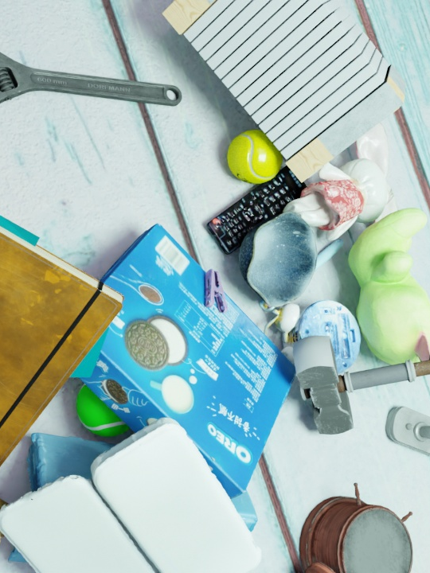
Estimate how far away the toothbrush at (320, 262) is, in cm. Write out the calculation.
Edge pixels: (262, 309), (343, 240)
Real size across the line of sight ≈ 13.2 cm
Size in pixels = √((343 - 262)² + (309 - 240)²) = 106 px
Focal length ≈ 730 px
Distance from the camera = focal length × real size / size in pixels = 730 × 13.2 / 106 = 90.9 cm
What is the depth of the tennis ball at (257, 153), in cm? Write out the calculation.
Edge pixels: (226, 157), (282, 157)
Real size across the line of sight ≈ 6.8 cm
Size in pixels = 282 - 226 = 56 px
Distance from the camera = focal length × real size / size in pixels = 730 × 6.8 / 56 = 88.6 cm
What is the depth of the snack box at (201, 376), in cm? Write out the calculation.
Edge pixels: (102, 277), (265, 443)
Real size across the line of sight ≈ 24.1 cm
Size in pixels = √((265 - 102)² + (443 - 277)²) = 233 px
Distance from the camera = focal length × real size / size in pixels = 730 × 24.1 / 233 = 75.5 cm
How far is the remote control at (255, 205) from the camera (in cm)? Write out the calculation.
Edge pixels: (216, 241), (297, 178)
Real size across the line of sight ≈ 12.7 cm
Size in pixels = √((297 - 216)² + (241 - 178)²) = 103 px
Distance from the camera = focal length × real size / size in pixels = 730 × 12.7 / 103 = 90.0 cm
